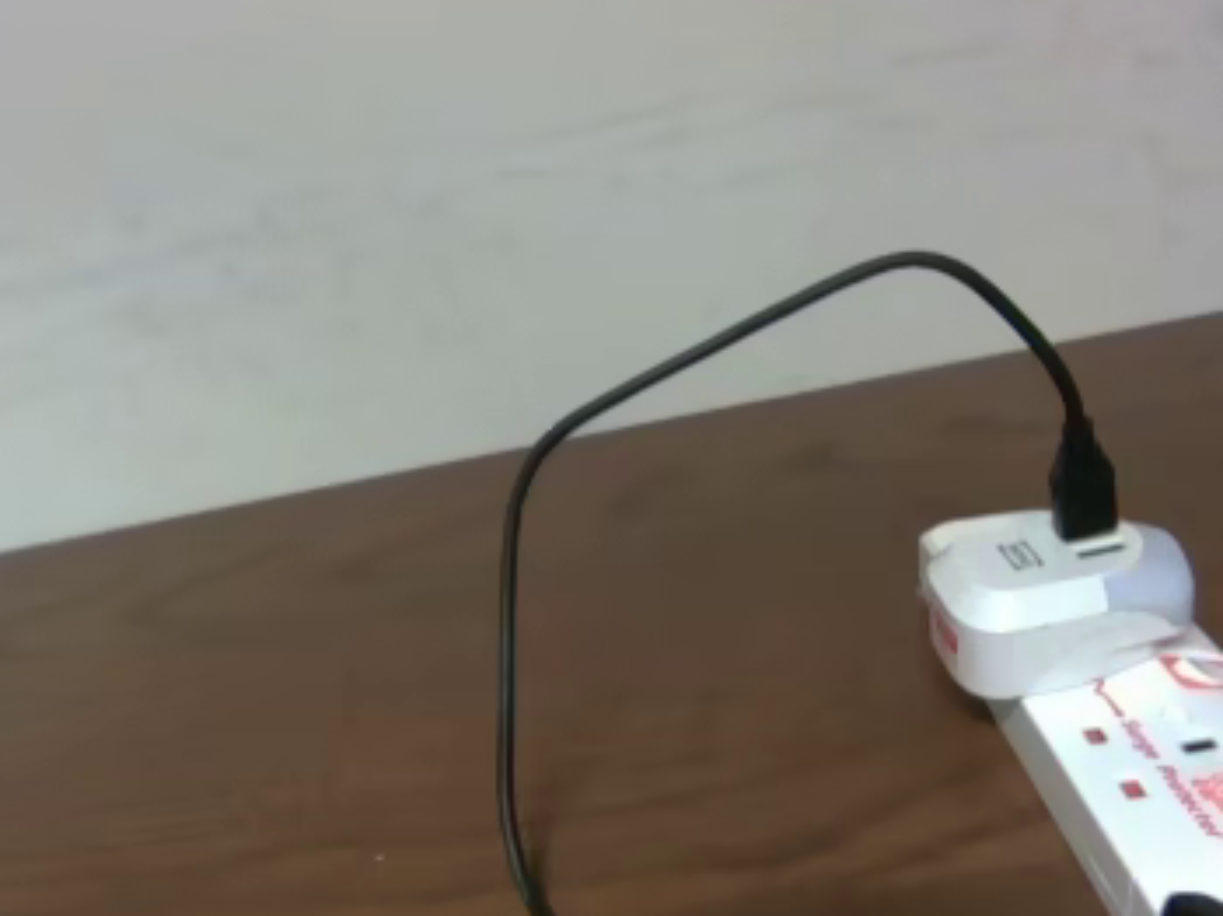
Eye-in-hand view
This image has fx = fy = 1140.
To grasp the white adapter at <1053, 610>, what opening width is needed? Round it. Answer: About 7 cm.
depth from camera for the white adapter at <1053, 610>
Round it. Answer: About 32 cm.
